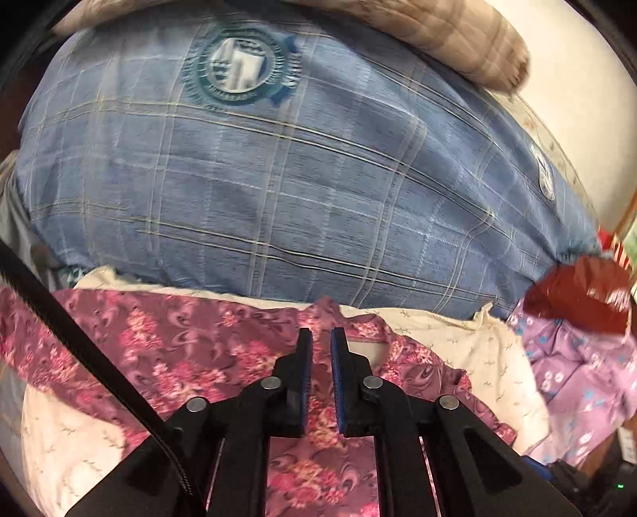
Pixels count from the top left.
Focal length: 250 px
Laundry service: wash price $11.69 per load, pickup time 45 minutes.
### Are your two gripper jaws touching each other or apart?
Apart, with a gap between

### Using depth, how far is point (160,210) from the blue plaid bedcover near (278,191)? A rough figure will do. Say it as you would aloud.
sixteen centimetres

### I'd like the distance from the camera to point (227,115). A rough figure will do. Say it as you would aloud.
twenty-three centimetres

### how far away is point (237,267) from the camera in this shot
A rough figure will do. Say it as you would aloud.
thirty-three centimetres

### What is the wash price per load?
The wash price is $11.69 per load.

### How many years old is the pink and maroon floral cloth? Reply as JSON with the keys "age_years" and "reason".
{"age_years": null, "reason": "The photo can't show how old the cloth is."}

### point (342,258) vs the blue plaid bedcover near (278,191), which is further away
point (342,258)

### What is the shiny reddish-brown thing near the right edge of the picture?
It looks like a crumpled, glossy plastic bag or wrapping.

